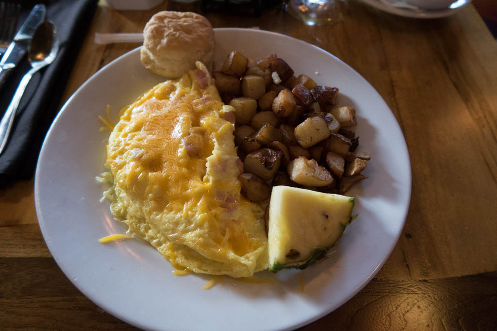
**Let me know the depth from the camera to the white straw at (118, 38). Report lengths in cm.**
43.4

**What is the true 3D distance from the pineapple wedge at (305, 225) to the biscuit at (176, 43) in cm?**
19.9

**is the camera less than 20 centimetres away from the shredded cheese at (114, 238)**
No.

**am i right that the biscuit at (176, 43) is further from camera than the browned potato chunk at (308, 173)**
Yes.

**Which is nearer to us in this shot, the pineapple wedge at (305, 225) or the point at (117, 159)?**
pineapple wedge at (305, 225)

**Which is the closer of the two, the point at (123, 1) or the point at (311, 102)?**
point at (311, 102)

